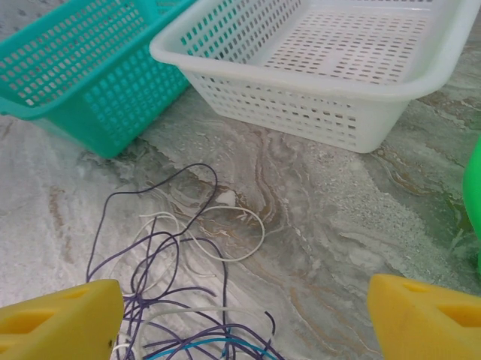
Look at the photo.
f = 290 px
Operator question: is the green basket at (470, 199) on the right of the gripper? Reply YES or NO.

YES

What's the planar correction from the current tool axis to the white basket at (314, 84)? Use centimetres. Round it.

right by 5 cm, then up by 5 cm

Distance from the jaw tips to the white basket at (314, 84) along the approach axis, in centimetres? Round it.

about 14 cm

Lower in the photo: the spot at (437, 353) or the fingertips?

the spot at (437, 353)

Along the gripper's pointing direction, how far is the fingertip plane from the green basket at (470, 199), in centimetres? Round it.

about 5 cm

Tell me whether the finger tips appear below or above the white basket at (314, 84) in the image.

below

